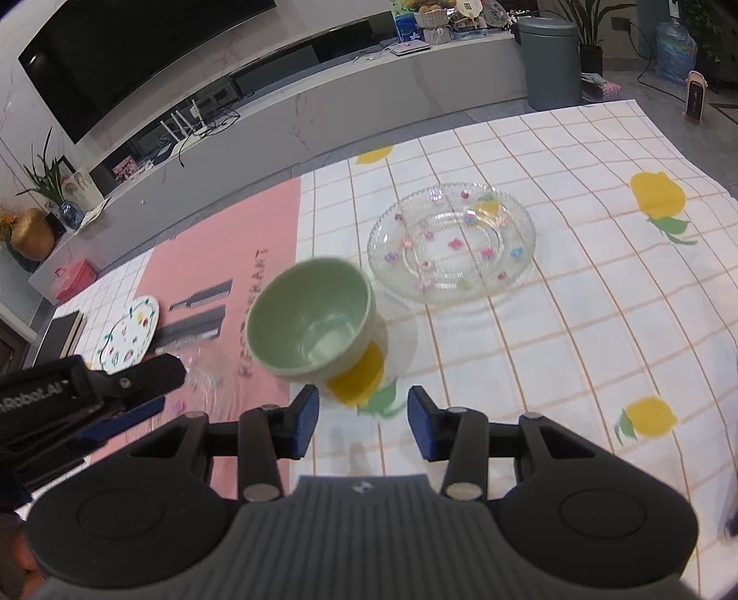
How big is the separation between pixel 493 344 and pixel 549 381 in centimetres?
4.9

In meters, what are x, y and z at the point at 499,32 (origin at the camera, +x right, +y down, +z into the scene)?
(0.576, -1.187, 1.025)

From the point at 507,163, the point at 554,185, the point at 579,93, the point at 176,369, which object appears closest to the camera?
the point at 176,369

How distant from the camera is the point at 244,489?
5.7cm

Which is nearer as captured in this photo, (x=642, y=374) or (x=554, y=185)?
(x=642, y=374)

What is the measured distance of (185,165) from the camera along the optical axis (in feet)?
4.217

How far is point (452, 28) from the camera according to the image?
105.5 centimetres

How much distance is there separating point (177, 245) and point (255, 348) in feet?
1.163

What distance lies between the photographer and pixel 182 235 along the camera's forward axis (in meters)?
0.497

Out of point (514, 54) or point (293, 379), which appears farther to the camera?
point (514, 54)

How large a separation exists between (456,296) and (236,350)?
20.5 centimetres

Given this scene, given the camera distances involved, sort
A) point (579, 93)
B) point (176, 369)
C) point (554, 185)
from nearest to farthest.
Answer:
point (176, 369)
point (554, 185)
point (579, 93)

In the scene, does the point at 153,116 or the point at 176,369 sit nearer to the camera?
the point at 176,369

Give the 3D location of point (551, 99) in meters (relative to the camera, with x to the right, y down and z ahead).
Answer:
(0.743, -0.838, 1.031)

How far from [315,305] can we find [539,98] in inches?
54.86

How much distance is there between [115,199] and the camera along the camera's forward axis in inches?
52.39

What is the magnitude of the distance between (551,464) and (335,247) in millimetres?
312

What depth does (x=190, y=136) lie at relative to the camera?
1298mm

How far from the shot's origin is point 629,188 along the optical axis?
26.9 centimetres

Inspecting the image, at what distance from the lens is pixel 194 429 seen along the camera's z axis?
0.256ft

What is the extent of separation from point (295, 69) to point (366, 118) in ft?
1.505

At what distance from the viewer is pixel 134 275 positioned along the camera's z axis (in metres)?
0.492

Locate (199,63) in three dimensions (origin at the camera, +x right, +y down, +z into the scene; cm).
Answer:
(-74.3, -111.8, 113.0)
